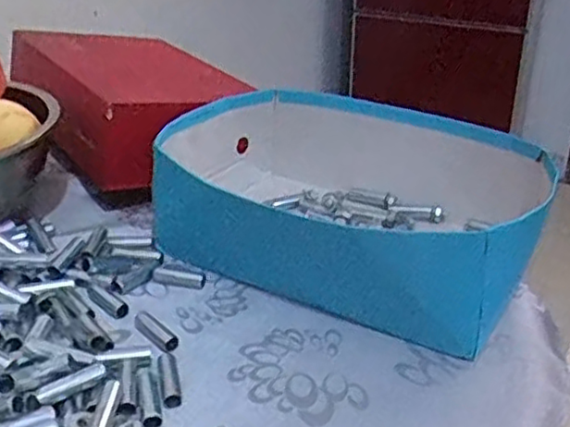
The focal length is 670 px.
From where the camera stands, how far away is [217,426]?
39.5 cm

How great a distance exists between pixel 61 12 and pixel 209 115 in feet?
2.59

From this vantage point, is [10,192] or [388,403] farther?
[10,192]

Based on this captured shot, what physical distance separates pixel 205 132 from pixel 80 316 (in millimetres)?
215

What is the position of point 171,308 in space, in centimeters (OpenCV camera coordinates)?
(-8.2, 6.9, 49.8)

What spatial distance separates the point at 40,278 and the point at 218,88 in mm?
284

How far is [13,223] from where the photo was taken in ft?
1.84

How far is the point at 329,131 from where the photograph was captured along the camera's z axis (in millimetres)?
668

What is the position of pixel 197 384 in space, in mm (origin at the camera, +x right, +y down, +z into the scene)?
(-54, 107, 427)

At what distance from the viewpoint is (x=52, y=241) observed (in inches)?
22.50

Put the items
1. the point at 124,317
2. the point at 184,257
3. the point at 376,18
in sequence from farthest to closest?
the point at 376,18, the point at 184,257, the point at 124,317

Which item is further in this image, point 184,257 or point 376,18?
point 376,18

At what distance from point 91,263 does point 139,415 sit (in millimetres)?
160

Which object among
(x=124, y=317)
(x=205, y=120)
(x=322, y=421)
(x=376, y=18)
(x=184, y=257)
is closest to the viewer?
(x=322, y=421)

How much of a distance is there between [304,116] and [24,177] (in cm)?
25.8

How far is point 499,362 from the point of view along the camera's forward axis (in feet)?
1.46

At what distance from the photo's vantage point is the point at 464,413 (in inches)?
15.83

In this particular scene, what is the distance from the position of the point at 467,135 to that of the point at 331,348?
25.4 cm

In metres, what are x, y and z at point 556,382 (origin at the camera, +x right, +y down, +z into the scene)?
(0.183, 0.114, 0.435)

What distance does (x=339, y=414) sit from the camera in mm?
406

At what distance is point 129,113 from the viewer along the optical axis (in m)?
0.58

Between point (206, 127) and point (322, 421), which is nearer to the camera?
point (322, 421)

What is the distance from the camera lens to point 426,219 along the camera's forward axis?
2.002 ft
